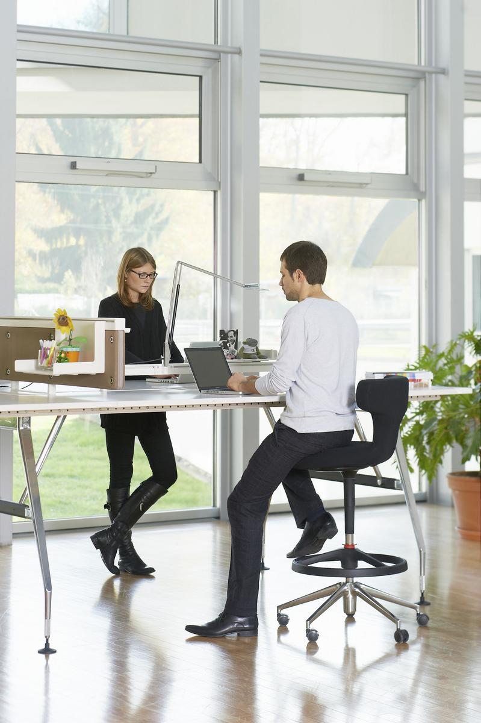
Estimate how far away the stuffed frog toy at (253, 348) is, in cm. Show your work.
Edge pixels: (236, 356), (267, 356)
Actual size ≈ 13.0 cm
Apparent size = 267 - 236 = 31 px
Focal length ≈ 1690 px
Distance from the camera = focal length · actual size / apparent size = 1690 · 13.0 / 31 = 708.7 cm
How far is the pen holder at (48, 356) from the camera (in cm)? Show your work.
Edge pixels: (48, 340), (45, 368)
Actual size ≈ 11.0 cm
Apparent size = √((48 - 45)² + (368 - 340)²) = 28 px
Distance from the camera = focal length · actual size / apparent size = 1690 · 11.0 / 28 = 663.9 cm
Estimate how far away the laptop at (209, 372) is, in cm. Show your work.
Edge pixels: (203, 347), (219, 393)
Actual size ≈ 19.2 cm
Apparent size = √((219 - 203)² + (393 - 347)²) = 49 px
Distance from the camera = focal length · actual size / apparent size = 1690 · 19.2 / 49 = 662.2 cm
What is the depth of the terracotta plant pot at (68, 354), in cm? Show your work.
Edge pixels: (57, 354), (80, 354)
Actual size ≈ 8.5 cm
Apparent size = 80 - 57 = 23 px
Distance from the camera = focal length · actual size / apparent size = 1690 · 8.5 / 23 = 624.6 cm
